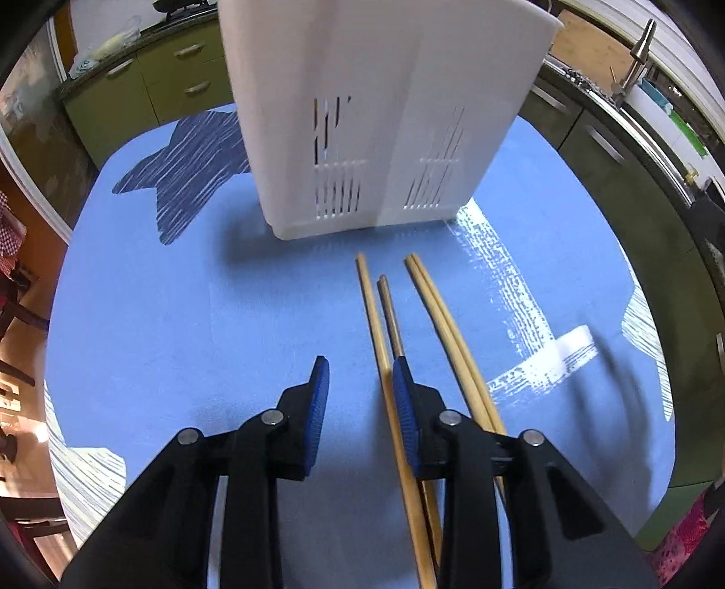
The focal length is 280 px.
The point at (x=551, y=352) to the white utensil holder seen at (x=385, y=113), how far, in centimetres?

17.6 cm or so.

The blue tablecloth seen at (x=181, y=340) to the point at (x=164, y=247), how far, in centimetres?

7.6 cm or so.

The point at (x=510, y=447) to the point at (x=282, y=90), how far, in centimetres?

14.1 cm or so.

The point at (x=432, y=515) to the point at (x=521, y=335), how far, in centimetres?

12.2 cm or so.

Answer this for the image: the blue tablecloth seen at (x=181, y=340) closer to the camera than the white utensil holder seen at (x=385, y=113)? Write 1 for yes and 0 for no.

0

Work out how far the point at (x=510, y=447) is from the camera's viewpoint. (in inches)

About 2.6 in from the camera.

